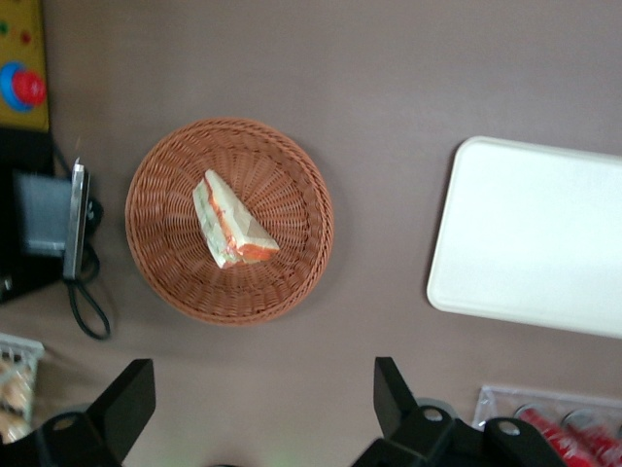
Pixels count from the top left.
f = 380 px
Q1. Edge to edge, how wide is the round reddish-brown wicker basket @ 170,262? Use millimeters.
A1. ~291 millimeters

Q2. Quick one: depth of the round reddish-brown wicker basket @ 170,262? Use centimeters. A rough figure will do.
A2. ~57 centimeters

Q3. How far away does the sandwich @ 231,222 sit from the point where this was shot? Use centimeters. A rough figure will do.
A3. ~47 centimeters

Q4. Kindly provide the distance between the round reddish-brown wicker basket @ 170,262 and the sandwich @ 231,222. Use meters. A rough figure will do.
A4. ~0.16 meters

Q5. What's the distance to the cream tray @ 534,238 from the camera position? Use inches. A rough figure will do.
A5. ~23 inches

